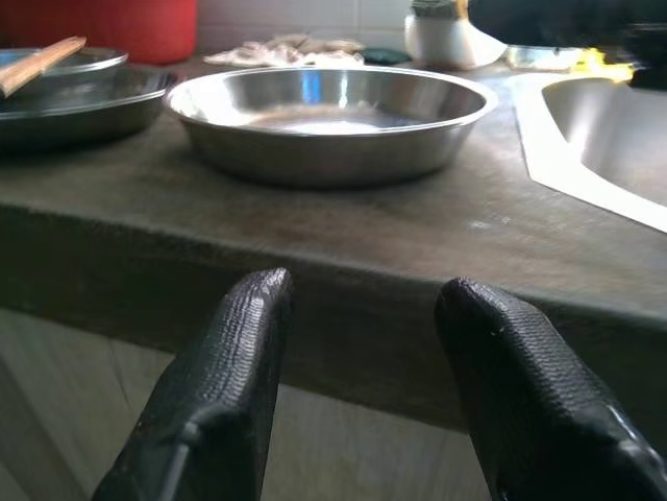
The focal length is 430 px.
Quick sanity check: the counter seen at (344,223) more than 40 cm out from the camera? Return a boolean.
false
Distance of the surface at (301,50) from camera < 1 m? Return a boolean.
true
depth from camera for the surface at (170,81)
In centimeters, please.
31.3 cm
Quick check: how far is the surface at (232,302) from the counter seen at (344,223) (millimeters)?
110 mm
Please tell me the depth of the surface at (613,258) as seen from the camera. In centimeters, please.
16.2 cm
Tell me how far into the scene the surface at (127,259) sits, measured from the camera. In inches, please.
7.4 in
